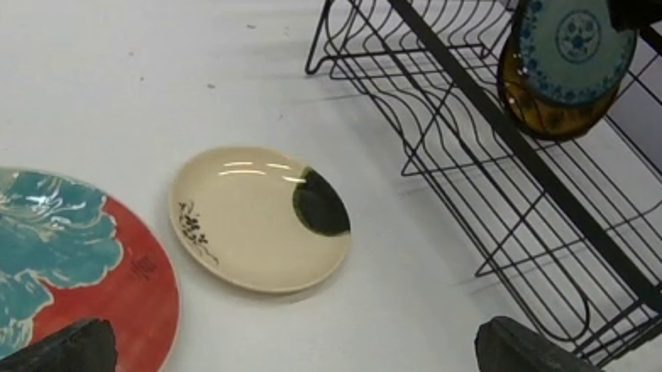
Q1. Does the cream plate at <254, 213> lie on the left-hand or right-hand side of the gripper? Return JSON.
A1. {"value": "left"}

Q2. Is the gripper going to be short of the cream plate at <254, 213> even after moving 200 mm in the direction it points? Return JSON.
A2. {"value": true}

